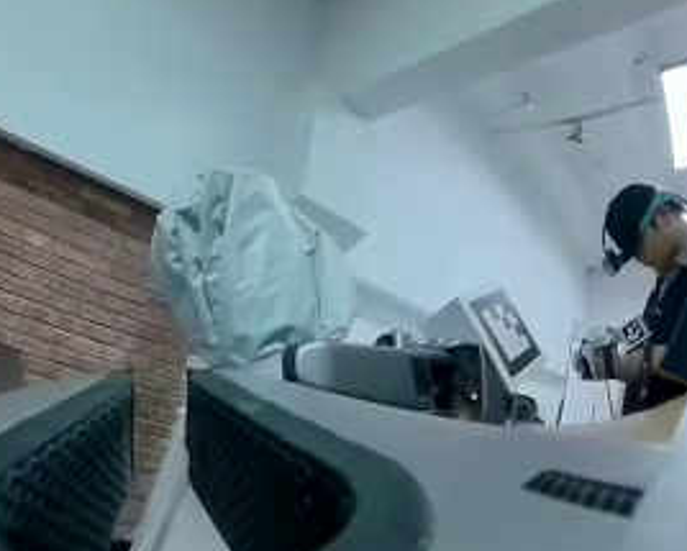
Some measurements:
Q1. Report the depth value at the umbrella at (252, 262). Use m.
A1. around 0.20 meters

Q2. Report the depth value at pixel (362, 149). Use m.
A2. around 1.69 meters

Q3. Report the depth value at pixel (442, 252). Use m.
A3. around 2.57 meters

